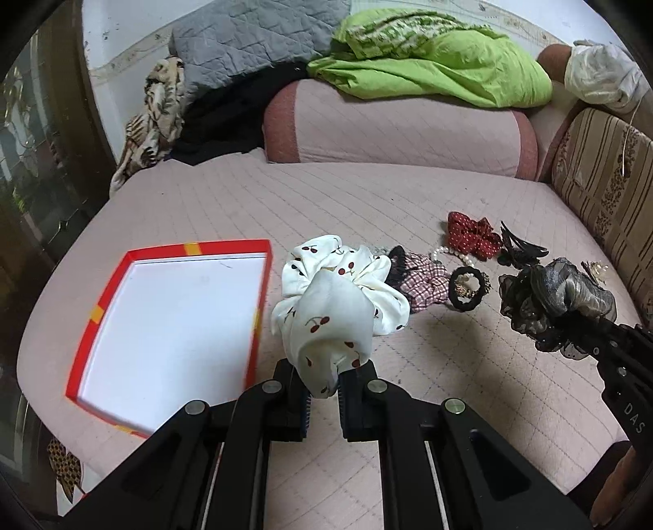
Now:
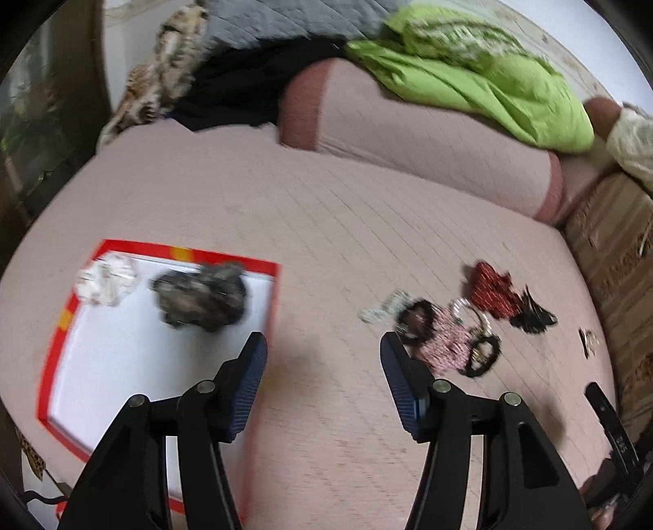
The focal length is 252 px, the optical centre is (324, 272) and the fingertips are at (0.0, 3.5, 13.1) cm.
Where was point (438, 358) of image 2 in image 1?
[418, 291]
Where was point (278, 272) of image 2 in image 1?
[270, 248]
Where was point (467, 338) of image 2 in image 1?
[447, 273]
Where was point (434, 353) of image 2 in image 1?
[413, 287]
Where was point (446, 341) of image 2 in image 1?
[425, 277]
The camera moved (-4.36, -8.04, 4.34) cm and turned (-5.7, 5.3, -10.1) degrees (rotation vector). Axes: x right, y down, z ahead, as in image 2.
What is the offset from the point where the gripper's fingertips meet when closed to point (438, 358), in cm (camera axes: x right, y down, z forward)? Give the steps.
In image 1: (418, 291)
Lens distortion: too large to triangulate
Estimated depth ~ 23.1 cm
Right of the camera ~ 11.8 cm
Down from the camera ~ 8.9 cm
From the fingertips = (right, down, depth) - fingertips = (11.8, 8.9, 23.1) - (0.0, 3.5, 13.1) = (11.8, 5.4, 10.0) cm
Would the fingertips close on that exact spot? no
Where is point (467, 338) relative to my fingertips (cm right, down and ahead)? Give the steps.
In image 1: (447, 273)
Lens distortion: too large to triangulate
Estimated depth ~ 24.9 cm
Right of the camera ~ 16.4 cm
Down from the camera ~ 7.6 cm
From the fingertips = (right, down, depth) - fingertips = (16.4, 7.6, 24.9) - (0.0, 3.5, 13.1) = (16.4, 4.1, 11.8) cm
Would the fingertips close on that exact spot? no
